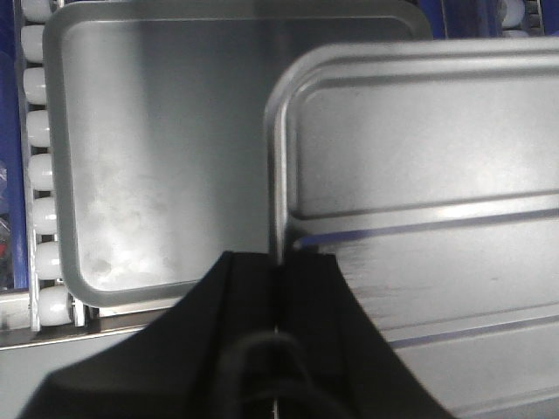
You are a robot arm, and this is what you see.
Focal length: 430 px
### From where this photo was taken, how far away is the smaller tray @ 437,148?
135 mm

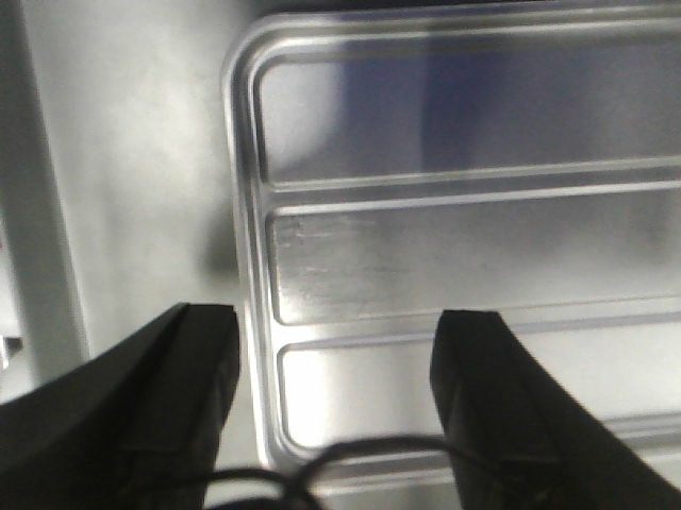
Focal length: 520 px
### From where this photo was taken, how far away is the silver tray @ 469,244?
164 mm

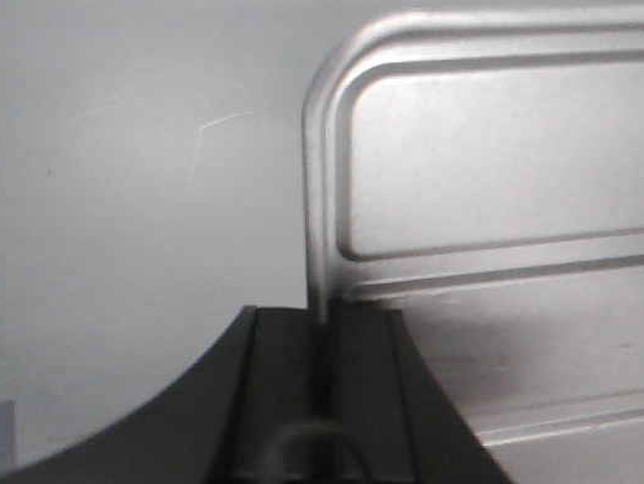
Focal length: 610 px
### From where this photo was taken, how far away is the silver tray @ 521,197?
131 mm

